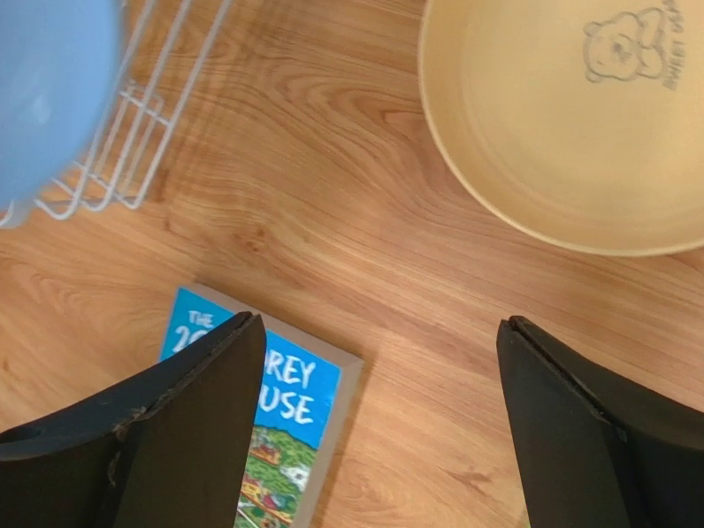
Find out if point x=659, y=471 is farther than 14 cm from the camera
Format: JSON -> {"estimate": false}
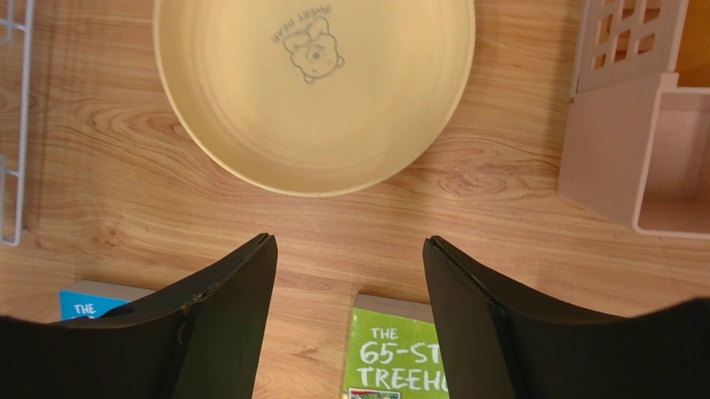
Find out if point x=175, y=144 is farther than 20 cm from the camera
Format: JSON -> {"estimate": true}
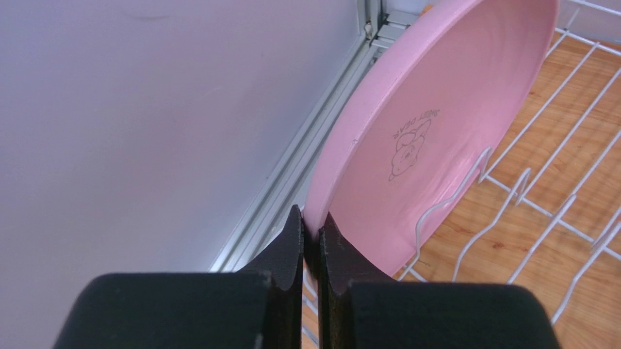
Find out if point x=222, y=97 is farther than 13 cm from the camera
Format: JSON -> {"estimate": true}
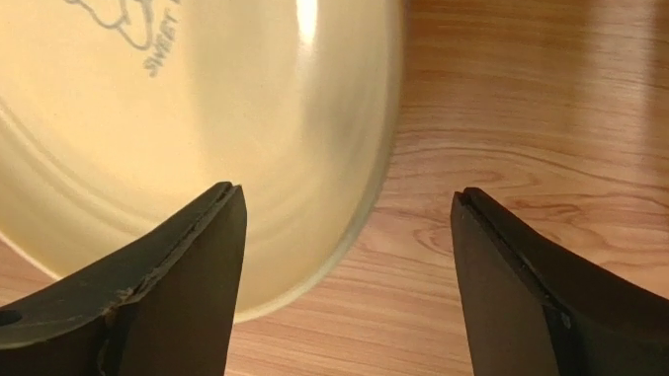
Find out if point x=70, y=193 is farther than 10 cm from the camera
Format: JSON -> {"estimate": true}
